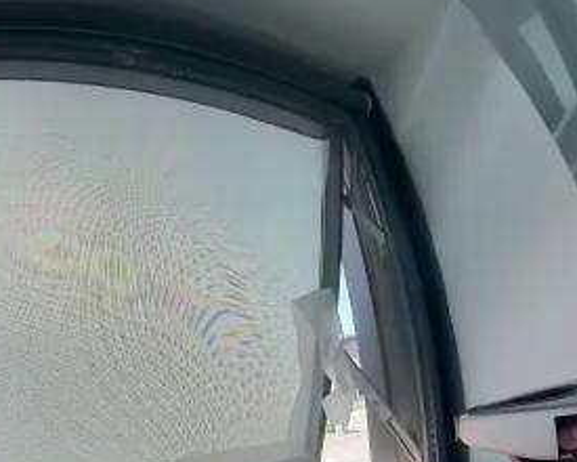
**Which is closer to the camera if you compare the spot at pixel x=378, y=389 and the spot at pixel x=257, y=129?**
Should be the spot at pixel x=378, y=389.

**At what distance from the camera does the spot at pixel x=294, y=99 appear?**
Roughly 62 cm.

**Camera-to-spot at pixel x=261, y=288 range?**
It's 62 cm away.

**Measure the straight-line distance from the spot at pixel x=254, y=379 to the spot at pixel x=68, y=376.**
Straight line: 36 cm.

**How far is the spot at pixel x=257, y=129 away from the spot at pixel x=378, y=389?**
About 58 cm, straight-line.

